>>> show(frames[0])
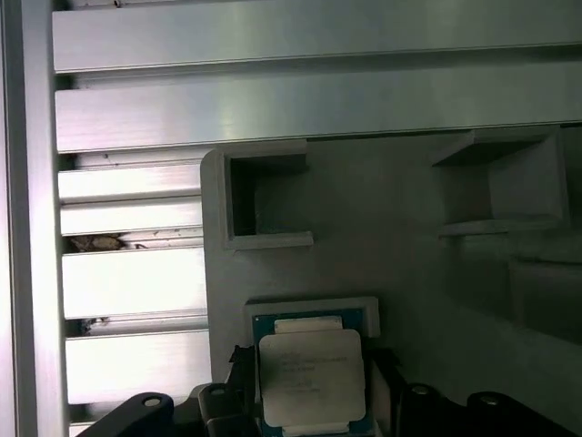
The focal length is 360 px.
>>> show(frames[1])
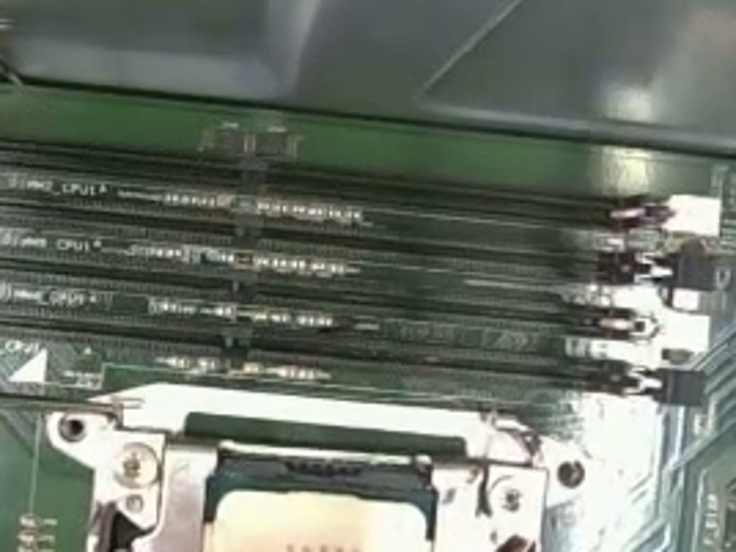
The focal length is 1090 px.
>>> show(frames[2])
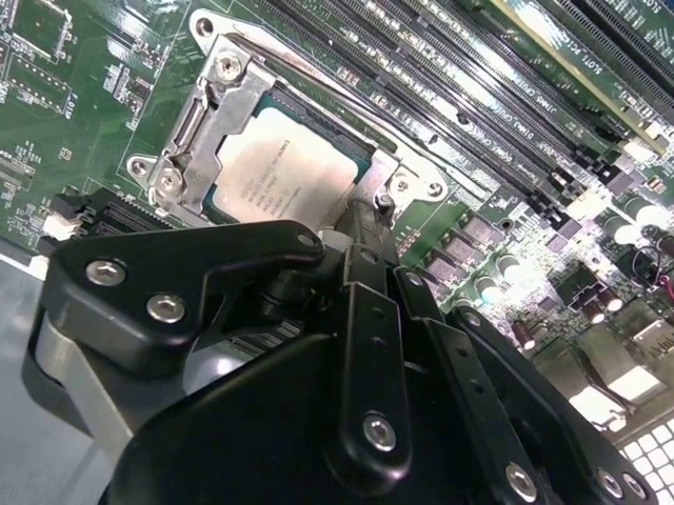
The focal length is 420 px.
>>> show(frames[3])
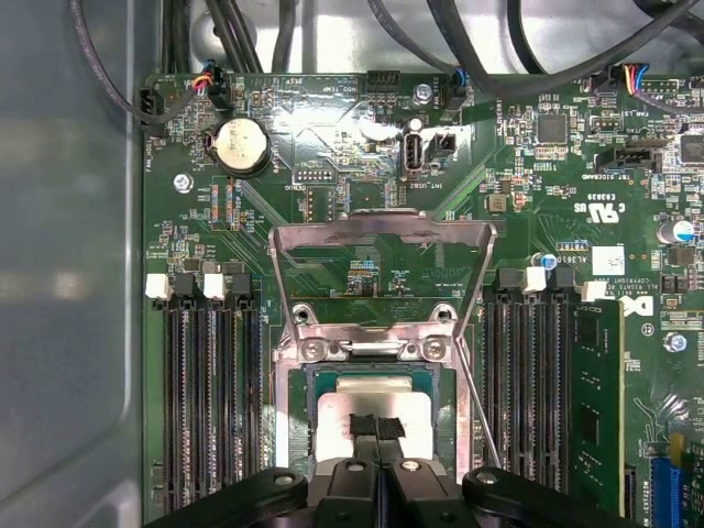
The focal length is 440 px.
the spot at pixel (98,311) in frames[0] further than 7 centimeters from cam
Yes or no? Yes
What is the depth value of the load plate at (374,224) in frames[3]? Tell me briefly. Depth: 17.3 centimeters.
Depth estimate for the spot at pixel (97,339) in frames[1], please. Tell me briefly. Close to 20.1 centimeters.
